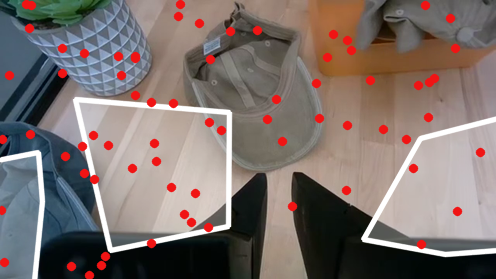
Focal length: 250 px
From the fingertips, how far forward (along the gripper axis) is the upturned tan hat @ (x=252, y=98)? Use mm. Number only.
281
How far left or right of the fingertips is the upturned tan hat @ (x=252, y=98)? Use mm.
left: 8
